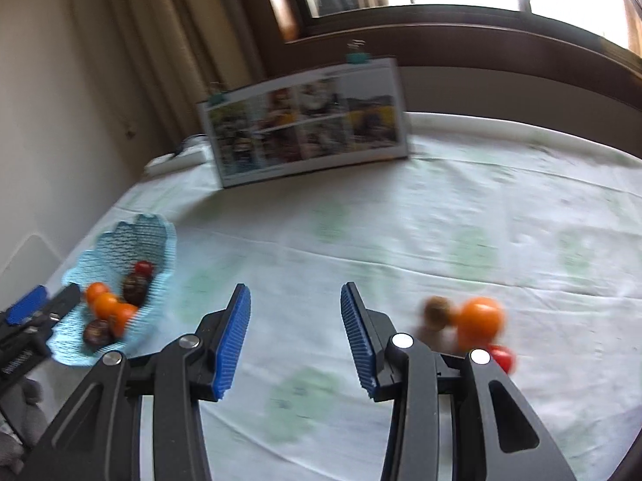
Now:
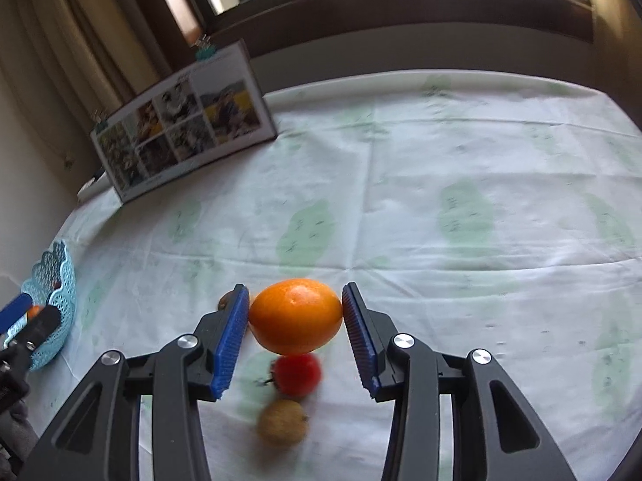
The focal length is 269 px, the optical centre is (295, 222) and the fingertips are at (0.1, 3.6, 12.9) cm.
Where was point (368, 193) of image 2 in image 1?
[512, 227]
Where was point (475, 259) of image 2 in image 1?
[582, 286]
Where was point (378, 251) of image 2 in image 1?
[527, 274]
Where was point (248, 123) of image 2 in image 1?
[387, 138]
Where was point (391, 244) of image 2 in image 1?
[534, 269]
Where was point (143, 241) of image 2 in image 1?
[273, 234]
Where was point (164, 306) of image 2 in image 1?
[327, 309]
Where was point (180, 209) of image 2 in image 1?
[319, 208]
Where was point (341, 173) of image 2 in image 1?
[488, 206]
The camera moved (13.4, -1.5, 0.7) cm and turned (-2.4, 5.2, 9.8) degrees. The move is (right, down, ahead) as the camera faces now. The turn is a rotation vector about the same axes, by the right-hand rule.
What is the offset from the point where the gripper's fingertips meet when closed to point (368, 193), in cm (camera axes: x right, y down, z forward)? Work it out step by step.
Same point in image 1: (512, 227)
Lens distortion: too large to triangulate
Depth ≈ 21.6 cm
Right of the camera ≈ 6.0 cm
Down from the camera ≈ -2.4 cm
From the fingertips = (right, down, depth) − fingertips = (6.0, -2.4, 21.6) − (0.1, 3.6, 12.9) = (5.9, -6.0, 8.7) cm
Between the fingers? no
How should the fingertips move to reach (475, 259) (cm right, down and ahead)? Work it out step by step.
Same point in image 1: (582, 286)
Lens distortion: too large to triangulate
Depth ≈ 14.4 cm
Right of the camera ≈ 11.6 cm
Down from the camera ≈ 2.4 cm
From the fingertips = (right, down, depth) − fingertips = (11.6, 2.4, 14.4) − (0.1, 3.6, 12.9) = (11.5, -1.2, 1.5) cm
Between the fingers? no
